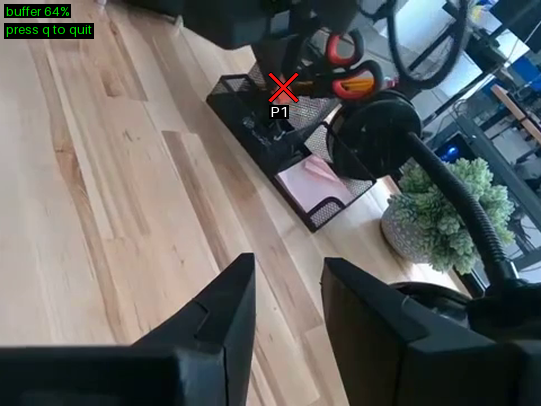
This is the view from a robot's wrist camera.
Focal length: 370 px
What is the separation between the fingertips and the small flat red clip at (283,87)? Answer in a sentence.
The small flat red clip at (283,87) is located 31.1 cm from the end effector's fingertips.
